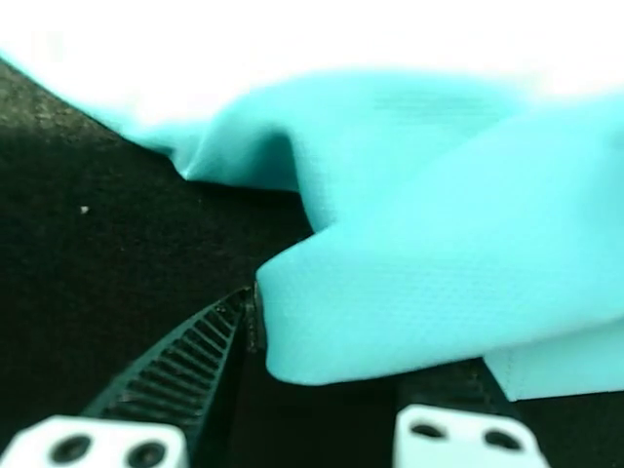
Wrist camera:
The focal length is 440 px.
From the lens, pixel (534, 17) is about 123 mm away.
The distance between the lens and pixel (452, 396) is 84 mm.
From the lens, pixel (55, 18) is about 121 mm away.
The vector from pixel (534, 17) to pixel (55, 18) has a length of 132 mm.
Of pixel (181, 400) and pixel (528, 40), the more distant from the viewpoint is pixel (528, 40).
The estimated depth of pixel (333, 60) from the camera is 120 mm.
